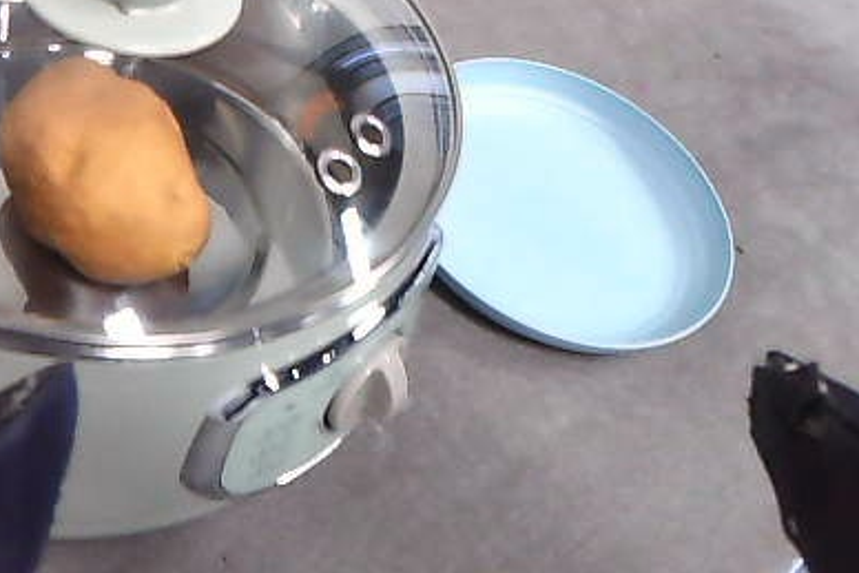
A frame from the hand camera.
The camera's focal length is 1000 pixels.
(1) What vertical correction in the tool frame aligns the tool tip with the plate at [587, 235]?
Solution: Move the gripper 14.5 cm down.
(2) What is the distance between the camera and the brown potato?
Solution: Roughly 34.9 cm from the viewpoint.
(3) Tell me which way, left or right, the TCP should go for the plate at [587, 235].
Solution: It's right for the plate at [587, 235].
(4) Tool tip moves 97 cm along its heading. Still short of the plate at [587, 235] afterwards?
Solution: No
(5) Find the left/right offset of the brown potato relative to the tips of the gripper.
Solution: 10.9 cm left, roughly.
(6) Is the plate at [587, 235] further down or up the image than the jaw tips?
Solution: The plate at [587, 235] is further up in the image.
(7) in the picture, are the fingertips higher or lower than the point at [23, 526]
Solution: The fingertips are higher in the picture.
